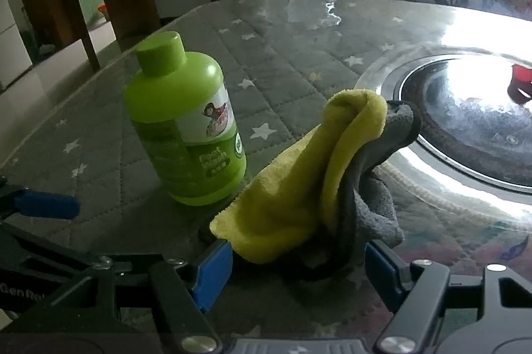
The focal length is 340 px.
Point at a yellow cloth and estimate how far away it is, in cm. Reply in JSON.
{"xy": [291, 197], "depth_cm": 19.1}
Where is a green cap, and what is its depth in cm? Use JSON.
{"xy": [159, 53], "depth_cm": 17.2}
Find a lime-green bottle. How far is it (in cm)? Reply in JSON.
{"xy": [177, 100], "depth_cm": 17.8}
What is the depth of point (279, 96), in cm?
33.4
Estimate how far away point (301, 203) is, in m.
0.190
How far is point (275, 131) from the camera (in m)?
0.293
